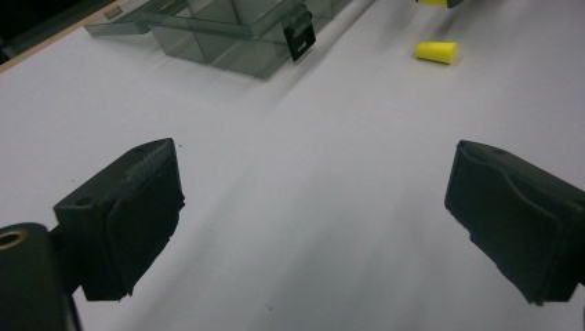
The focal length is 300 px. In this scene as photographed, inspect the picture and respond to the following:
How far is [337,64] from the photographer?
216 millimetres

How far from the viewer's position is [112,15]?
353mm

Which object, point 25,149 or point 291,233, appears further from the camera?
point 25,149

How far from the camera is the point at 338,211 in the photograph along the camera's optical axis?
5.53 inches

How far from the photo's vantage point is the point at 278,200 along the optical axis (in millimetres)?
151

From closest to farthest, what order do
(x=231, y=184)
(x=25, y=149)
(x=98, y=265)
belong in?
(x=98, y=265) < (x=231, y=184) < (x=25, y=149)

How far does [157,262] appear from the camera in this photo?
5.55 inches

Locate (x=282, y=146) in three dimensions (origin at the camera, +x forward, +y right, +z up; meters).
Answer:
(0.174, -0.006, 0.011)

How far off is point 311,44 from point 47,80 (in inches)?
10.43

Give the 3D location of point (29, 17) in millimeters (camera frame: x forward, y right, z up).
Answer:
(1407, -1241, 702)

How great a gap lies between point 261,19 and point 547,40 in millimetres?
182

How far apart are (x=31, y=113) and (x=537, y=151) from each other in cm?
36.4

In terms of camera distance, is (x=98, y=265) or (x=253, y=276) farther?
(x=253, y=276)

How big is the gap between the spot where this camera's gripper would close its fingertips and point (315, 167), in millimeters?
48

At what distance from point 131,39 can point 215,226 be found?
275mm

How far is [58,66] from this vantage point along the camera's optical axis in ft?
1.020

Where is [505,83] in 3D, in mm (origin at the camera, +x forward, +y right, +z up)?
(173, 124, 48)

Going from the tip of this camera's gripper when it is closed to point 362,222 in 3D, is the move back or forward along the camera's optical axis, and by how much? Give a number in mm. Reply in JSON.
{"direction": "forward", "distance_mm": 23}

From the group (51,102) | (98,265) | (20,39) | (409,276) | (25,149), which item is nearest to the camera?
(98,265)

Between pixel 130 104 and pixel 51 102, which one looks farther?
pixel 51 102

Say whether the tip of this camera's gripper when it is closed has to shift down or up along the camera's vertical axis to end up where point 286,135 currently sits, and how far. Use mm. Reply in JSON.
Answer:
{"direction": "up", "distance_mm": 20}

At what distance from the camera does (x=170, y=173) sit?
0.284 ft

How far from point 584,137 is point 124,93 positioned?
303mm

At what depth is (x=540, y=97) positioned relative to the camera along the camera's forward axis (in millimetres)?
161

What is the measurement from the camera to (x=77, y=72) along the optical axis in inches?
11.54

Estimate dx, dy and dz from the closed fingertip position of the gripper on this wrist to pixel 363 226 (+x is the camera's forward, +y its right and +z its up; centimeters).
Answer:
(2.2, 2.2, -2.5)

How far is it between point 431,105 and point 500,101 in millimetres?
36
